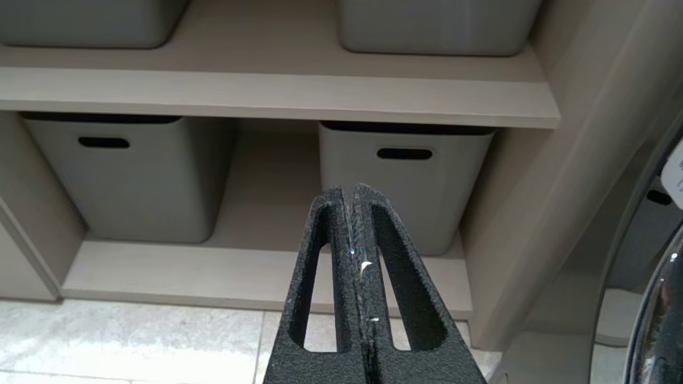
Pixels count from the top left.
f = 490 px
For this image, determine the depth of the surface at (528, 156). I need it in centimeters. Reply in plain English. 64.3 cm from the camera.
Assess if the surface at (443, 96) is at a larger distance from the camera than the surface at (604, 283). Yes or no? yes
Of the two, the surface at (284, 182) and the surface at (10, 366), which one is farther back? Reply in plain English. The surface at (284, 182), I'd say.
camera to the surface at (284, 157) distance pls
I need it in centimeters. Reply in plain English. It's roughly 107.9 cm from the lens.
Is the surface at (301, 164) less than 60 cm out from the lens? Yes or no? no
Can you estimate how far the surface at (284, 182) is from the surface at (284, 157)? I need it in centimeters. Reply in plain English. About 7.8 cm, straight-line.
